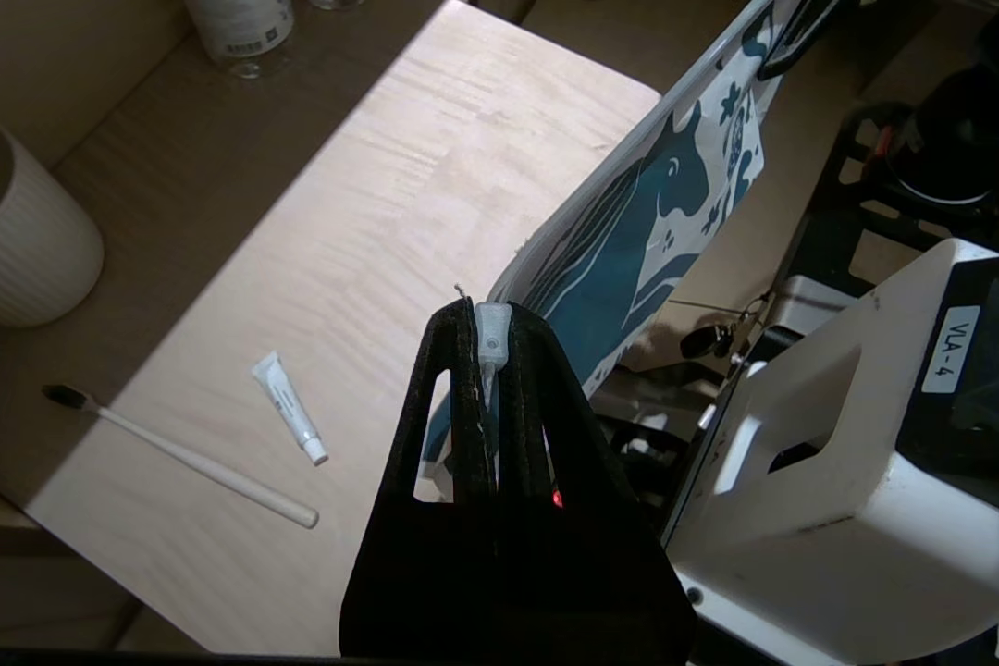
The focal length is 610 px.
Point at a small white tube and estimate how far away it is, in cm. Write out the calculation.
Position in the image: (290, 407)
Edges: (262, 358), (316, 465)
Size in the image = sqrt((316 - 262)**2 + (465 - 358)**2) = 120 px
True size ~ 7.4 cm
Distance = focal length * true size / size in the image = 610 * 7.4 / 120 = 37.6 cm
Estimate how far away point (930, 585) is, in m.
0.24
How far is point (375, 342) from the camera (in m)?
0.38
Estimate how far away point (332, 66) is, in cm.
45.5
